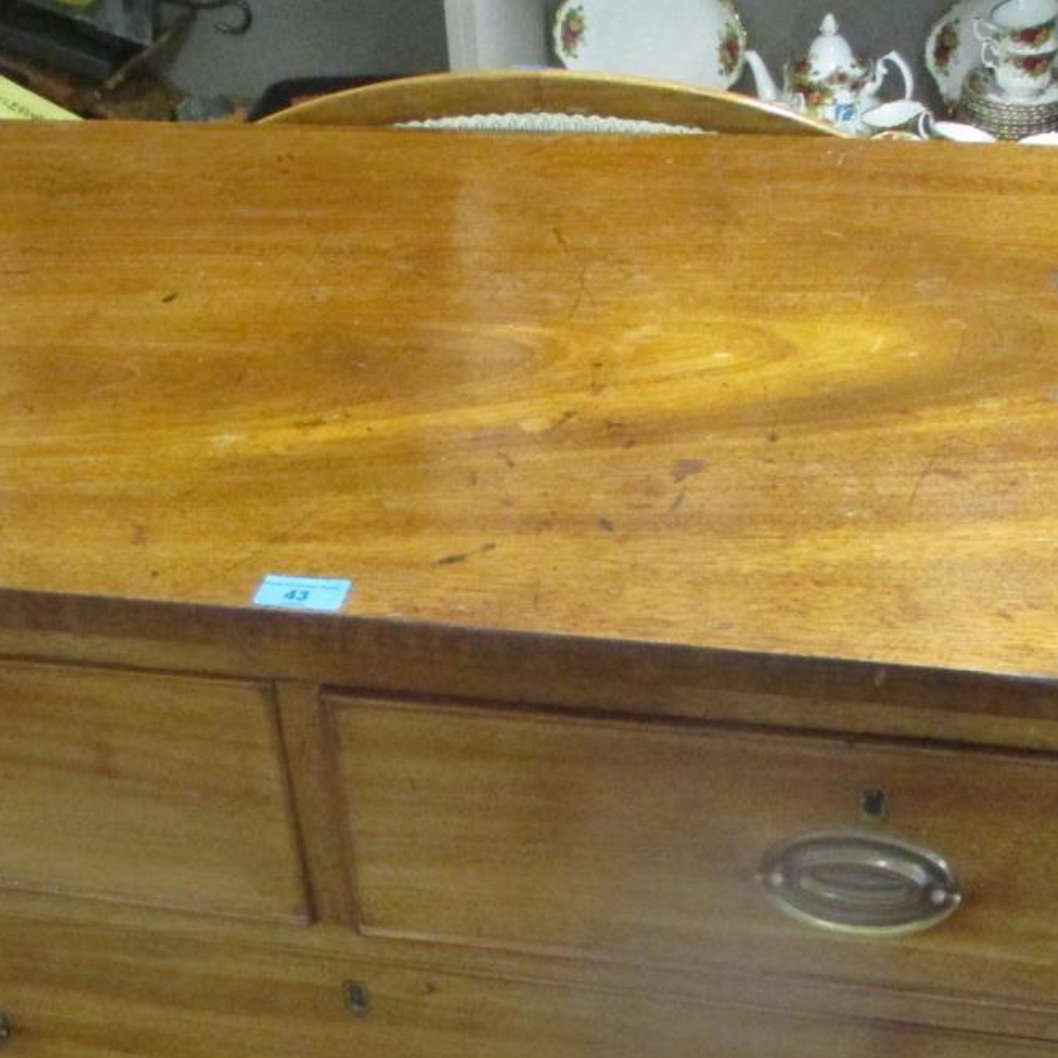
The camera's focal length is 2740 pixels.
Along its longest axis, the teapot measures 0.2 m.
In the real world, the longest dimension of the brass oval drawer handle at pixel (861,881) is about 0.1 m.
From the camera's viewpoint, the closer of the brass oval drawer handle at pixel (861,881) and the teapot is the brass oval drawer handle.
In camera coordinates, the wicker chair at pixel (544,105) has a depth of 1.9 m.
